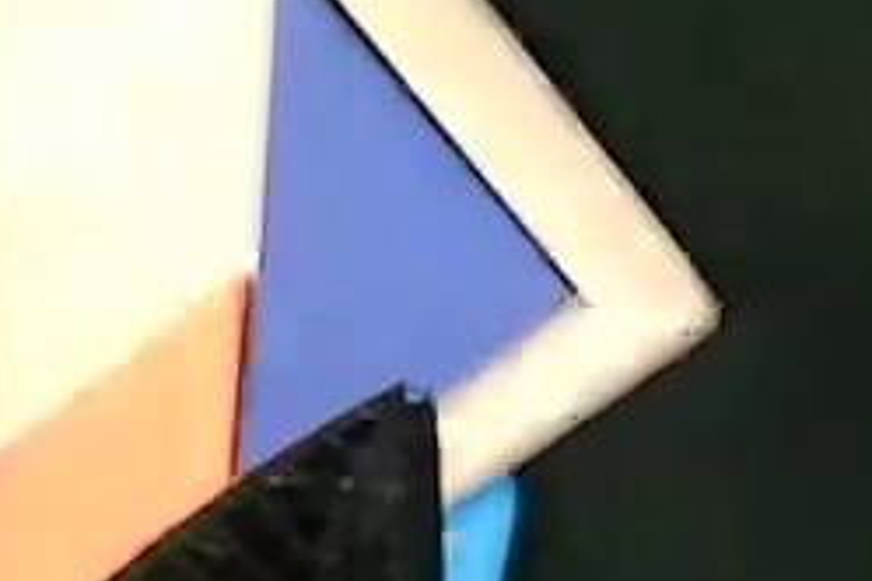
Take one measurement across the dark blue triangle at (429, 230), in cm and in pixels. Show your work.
Real span ≈ 2.9 cm
Edges: (269, 216), (531, 239)
Span in the image = √((531 - 269)² + (239 - 216)²) = 263 px
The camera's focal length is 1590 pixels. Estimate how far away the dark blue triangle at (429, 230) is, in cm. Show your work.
Depth = focal length × real span / span in the image = 1590 × 2.9 / 263 = 17.5 cm
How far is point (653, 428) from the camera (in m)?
0.19
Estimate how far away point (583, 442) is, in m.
0.19
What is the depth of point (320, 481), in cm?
11.3
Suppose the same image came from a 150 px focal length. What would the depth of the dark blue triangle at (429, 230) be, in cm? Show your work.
Depth = focal length × real span / span in the image = 150 × 2.9 / 263 = 1.7 cm
